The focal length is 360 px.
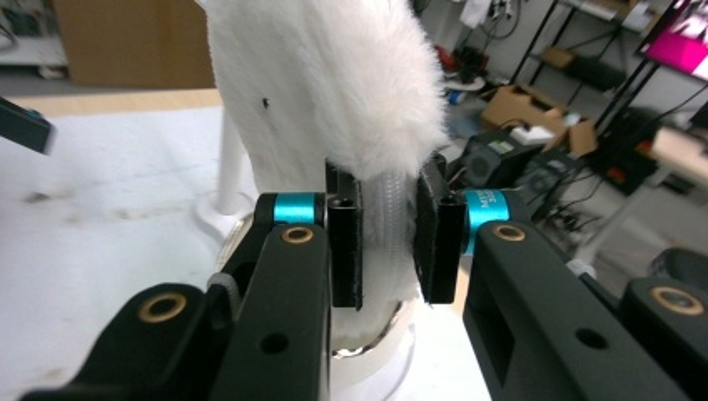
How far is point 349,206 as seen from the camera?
8.6cm

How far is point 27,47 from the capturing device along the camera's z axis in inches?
60.64

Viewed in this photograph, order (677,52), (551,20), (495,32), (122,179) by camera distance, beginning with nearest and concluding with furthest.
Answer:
(122,179) → (677,52) → (551,20) → (495,32)

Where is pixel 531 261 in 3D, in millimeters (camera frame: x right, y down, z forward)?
(32, 11, 66)

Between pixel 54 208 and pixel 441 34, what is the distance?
342.0 centimetres

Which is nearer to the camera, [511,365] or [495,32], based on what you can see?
[511,365]

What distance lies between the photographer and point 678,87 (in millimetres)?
2216

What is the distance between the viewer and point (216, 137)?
47.4 centimetres

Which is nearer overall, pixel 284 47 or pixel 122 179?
pixel 284 47

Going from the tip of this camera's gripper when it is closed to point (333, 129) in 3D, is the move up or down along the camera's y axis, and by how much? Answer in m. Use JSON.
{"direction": "up", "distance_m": 0.026}

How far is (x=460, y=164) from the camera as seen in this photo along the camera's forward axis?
1.571 m

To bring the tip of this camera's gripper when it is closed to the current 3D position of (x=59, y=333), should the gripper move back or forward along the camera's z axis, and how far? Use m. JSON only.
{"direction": "forward", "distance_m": 0.134}

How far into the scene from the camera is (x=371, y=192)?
0.335ft

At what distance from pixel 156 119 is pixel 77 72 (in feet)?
4.868

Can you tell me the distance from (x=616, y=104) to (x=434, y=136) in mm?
2930

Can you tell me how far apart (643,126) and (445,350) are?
2566mm

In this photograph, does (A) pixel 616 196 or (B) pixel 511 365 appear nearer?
(B) pixel 511 365

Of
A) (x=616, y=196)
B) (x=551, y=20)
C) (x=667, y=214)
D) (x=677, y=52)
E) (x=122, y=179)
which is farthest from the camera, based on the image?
(x=551, y=20)

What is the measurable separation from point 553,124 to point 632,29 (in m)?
0.930

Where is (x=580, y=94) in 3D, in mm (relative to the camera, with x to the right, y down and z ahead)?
(1663, -775, 2644)

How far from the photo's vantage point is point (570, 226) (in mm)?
1767

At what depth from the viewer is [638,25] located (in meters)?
2.275

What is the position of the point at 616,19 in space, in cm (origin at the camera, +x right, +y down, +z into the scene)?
(172.2, -118.2, 235.4)

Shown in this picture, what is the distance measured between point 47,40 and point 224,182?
193.4 cm

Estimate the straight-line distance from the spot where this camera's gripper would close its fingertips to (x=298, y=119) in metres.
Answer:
0.044

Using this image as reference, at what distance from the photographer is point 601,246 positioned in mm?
1694

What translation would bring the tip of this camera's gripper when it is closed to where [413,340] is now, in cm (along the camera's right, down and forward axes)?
(4.2, 11.3, 19.7)
